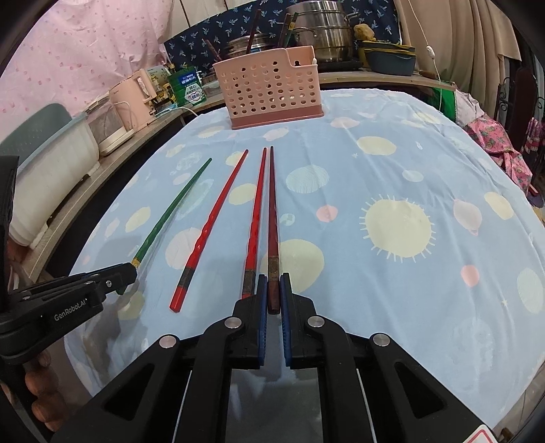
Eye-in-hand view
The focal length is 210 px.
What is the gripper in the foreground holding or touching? Its black fingers appear to be closed around the lower end of a dark brown stick.
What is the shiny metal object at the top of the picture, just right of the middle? A metal cooking pot
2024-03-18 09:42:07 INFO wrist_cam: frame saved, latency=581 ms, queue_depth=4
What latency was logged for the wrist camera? The logged latency was 581 ms.
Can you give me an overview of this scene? A table with a light blue cover patterned with pale spots and sun shapes stands in a cluttered room. Several thin sticks lie on it in front of a pink holder with small holes, while black gripper parts reach in from the bottom. Metal pots, containers and other household items sit on surfaces behind and beside the table.
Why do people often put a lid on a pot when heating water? A lid keeps heat in, so the water boils sooner.
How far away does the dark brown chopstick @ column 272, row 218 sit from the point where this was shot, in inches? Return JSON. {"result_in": 7.2}
